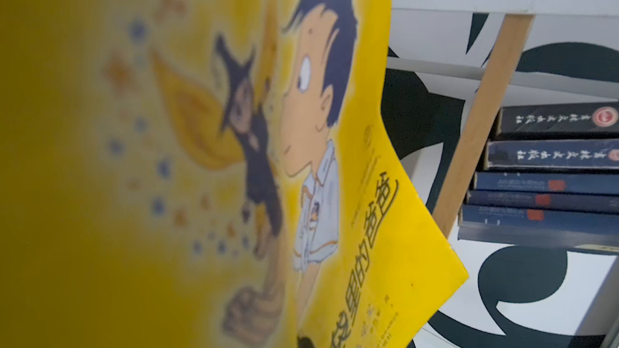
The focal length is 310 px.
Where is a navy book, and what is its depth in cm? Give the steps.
Pixel: (592, 232)
Edge pixels: (598, 252), (601, 214)
Size in pixels = sqrt((601 - 598)^2 + (252 - 214)^2) = 38 px
Real size ≈ 1.9 cm
Distance from the camera = focal length * real size / size in pixels = 310 * 1.9 / 38 = 15.5 cm
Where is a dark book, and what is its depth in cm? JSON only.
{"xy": [607, 119], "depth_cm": 13.6}
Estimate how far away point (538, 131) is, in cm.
14.9
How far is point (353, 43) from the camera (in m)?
0.103
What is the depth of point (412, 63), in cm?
42.8
